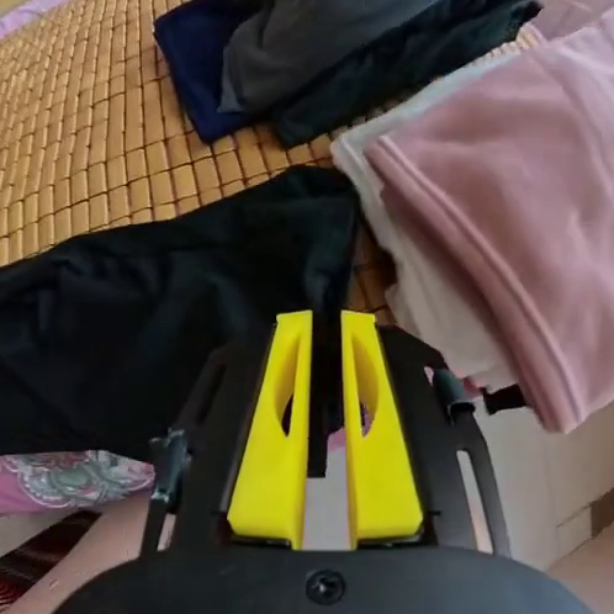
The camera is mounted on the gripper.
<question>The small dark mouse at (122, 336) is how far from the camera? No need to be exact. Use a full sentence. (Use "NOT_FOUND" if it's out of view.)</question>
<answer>NOT_FOUND</answer>
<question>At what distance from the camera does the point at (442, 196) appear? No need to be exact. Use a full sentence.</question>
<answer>By my estimate, the point at (442, 196) is 23 centimeters from the camera.</answer>
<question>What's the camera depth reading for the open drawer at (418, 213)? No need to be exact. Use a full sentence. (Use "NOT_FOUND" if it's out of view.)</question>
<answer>NOT_FOUND</answer>
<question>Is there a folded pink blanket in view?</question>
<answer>yep</answer>
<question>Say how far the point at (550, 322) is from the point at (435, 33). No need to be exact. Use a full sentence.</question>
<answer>The point at (550, 322) and the point at (435, 33) are 36 centimeters apart.</answer>
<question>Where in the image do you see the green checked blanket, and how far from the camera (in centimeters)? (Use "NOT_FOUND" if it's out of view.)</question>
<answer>NOT_FOUND</answer>
